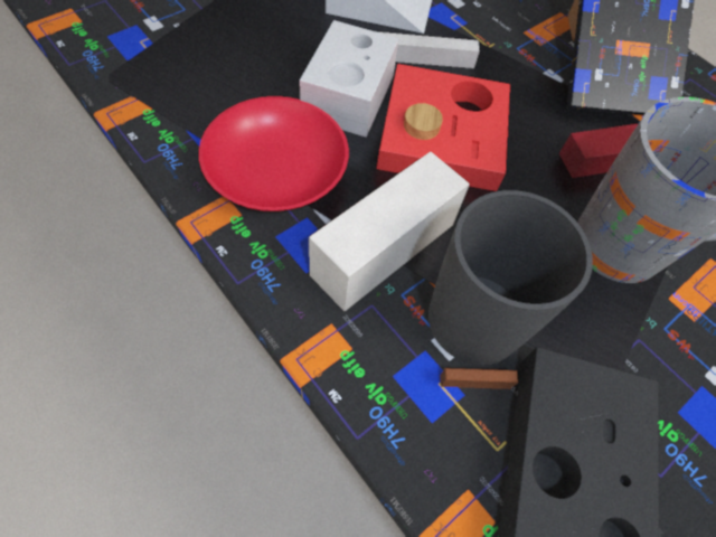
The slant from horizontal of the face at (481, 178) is 90°.
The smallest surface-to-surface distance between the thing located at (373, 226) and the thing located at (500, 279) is 1.3 inches.
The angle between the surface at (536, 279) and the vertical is 3°.
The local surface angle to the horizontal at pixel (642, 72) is 34°.
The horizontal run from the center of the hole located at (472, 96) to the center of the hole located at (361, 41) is 4.7 inches.
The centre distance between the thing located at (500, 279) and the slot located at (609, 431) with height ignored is 4.7 inches.
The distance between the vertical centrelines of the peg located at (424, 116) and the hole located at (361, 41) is 4.1 inches.
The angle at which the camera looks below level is 61°.
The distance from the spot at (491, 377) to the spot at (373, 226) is 5.5 inches.
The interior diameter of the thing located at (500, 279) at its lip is 3.1 inches.
